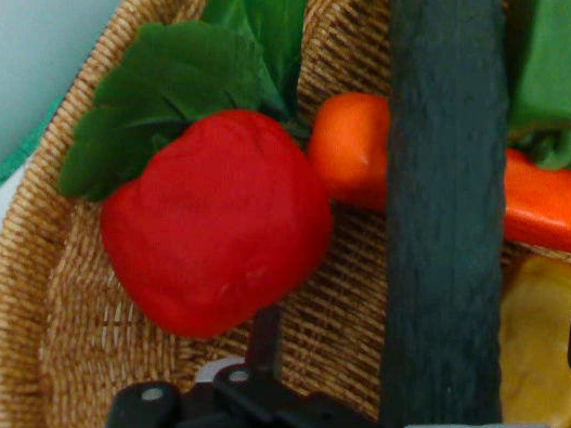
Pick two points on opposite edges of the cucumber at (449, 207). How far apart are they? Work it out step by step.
Real size: about 3.6 cm
Opposite edges: (386, 206), (503, 209)
Size in pixels = sqrt((503 - 386)^2 + (209 - 206)^2) = 117 px
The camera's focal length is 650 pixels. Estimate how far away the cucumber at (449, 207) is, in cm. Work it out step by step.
Depth = focal length * real size / size in pixels = 650 * 3.6 / 117 = 20.0 cm
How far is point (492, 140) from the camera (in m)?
0.209
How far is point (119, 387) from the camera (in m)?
0.253
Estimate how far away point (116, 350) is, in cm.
25.4
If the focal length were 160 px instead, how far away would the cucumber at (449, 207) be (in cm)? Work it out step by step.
Depth = focal length * real size / size in pixels = 160 * 3.6 / 117 = 4.9 cm
